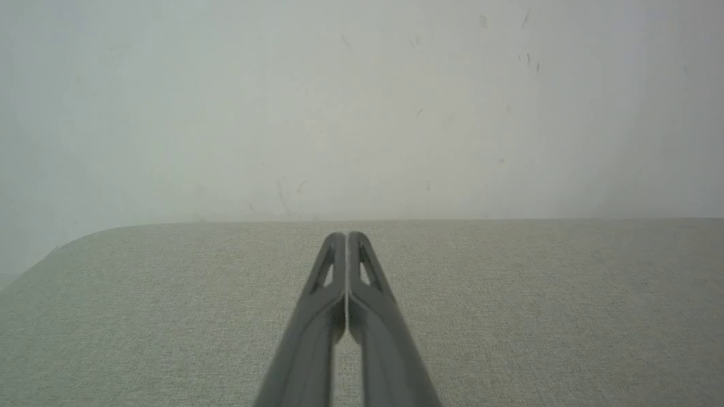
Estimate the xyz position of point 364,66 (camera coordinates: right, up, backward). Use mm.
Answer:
(3, 205, -495)

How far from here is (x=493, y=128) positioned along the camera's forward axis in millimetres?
551

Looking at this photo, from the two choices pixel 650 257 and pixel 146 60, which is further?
pixel 146 60

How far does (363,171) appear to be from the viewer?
1.911 feet

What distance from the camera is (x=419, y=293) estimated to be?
0.309 m

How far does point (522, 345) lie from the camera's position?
0.838 feet

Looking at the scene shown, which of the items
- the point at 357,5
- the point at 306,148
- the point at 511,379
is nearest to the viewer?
the point at 511,379

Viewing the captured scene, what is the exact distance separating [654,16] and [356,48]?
44.4 centimetres

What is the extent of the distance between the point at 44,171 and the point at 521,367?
0.764 m

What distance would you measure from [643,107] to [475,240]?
42.2cm

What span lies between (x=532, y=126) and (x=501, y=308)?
37.8cm

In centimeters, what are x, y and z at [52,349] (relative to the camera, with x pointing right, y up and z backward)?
(-25.8, -12.2, -26.9)

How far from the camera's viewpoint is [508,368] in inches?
9.43

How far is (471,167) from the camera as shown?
586mm

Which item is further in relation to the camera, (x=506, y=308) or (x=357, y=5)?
(x=357, y=5)

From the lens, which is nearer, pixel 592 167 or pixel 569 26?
pixel 569 26

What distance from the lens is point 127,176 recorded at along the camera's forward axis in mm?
572

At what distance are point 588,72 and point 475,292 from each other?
0.431 m

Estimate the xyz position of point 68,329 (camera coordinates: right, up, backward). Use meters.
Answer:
(-0.259, -0.112, -0.287)

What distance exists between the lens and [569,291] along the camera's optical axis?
0.307 metres

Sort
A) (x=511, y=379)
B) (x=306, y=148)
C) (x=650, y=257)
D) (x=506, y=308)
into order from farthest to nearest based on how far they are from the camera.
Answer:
1. (x=306, y=148)
2. (x=650, y=257)
3. (x=506, y=308)
4. (x=511, y=379)

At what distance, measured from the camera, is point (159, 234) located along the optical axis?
0.445 meters

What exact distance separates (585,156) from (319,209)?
1.570 feet
